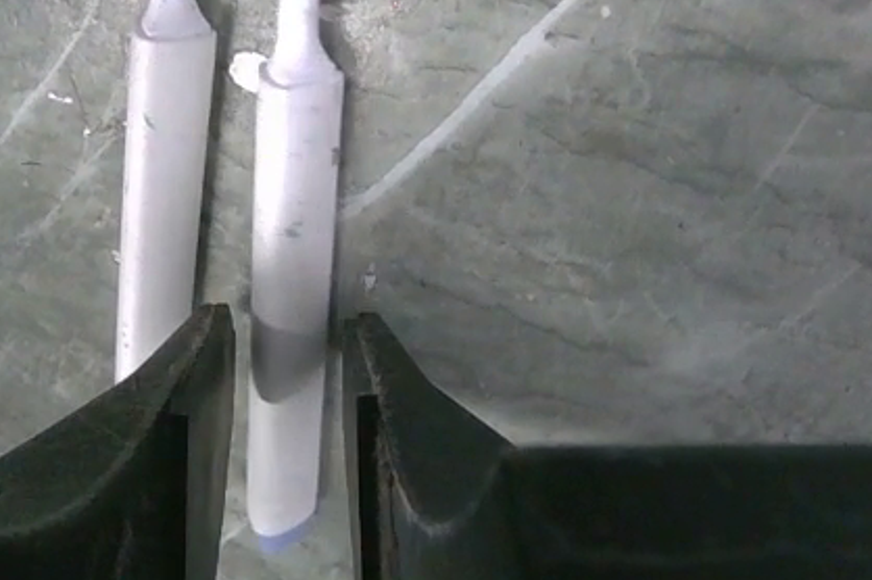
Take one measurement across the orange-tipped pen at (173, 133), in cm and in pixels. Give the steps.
Real size ≈ 1.3 cm
Edges: (126, 131), (207, 135)
Size in the image = √((207 - 126)² + (135 - 131)²) = 81 px
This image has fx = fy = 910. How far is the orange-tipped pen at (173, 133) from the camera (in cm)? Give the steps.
Distance = focal length · real size / size in the image = 910 · 1.3 / 81 = 14.6 cm
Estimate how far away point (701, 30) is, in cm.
11.4
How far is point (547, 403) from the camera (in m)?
0.147
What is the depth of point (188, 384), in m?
0.113
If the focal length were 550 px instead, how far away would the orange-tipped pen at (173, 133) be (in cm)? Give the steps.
Distance = focal length · real size / size in the image = 550 · 1.3 / 81 = 8.8 cm
